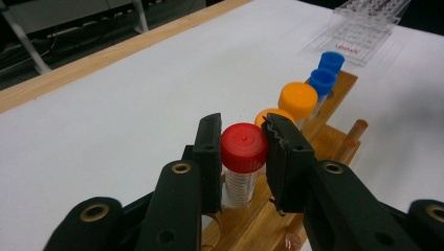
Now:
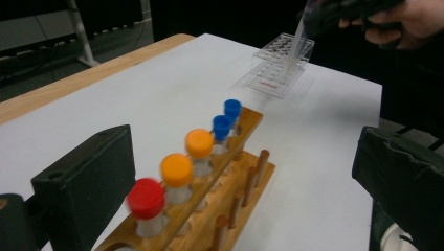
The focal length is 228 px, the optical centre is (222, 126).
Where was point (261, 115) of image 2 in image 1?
[355, 78]
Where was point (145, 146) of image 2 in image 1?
[208, 110]
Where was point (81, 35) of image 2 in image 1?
[137, 4]
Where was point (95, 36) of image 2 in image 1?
[150, 6]
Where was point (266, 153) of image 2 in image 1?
[363, 123]
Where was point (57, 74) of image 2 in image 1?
[116, 44]
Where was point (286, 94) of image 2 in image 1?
[368, 61]
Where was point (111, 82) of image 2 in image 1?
[171, 43]
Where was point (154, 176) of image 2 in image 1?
hidden
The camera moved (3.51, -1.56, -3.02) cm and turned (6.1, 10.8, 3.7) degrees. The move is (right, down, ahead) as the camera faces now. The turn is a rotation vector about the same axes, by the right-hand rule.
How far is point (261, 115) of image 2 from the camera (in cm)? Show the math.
In image 1: (355, 78)
Lens distortion: small
Corrected for the turn = (355, 78) rotated by (-6.1, -10.8, -3.7) degrees = (299, 100)
Shift in x = 299 - 261 = 38 px
Pixels from centre = 299 - 222 = 77 px
Depth = (focal length * move right - pixels from centre * move ahead) / shift = (228 * 3.51 - 77 * (-3.02)) / 38 = (800.28 - (-232.54)) / 38 = 1032.82 / 38 = 27.2 cm
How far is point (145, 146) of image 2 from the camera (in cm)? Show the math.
In image 1: (208, 110)
Lens distortion: small
Corrected for the turn = (208, 110) rotated by (-6.1, -10.8, -3.7) degrees = (164, 137)
Shift in x = 164 - 145 = 19 px
Pixels from centre = 164 - 222 = -58 px
Depth = (focal length * move right - pixels from centre * move ahead) / shift = (228 * 3.51 - (-58) * (-3.02)) / 19 = (800.28 - 175.16) / 19 = 625.12 / 19 = 32.9 cm
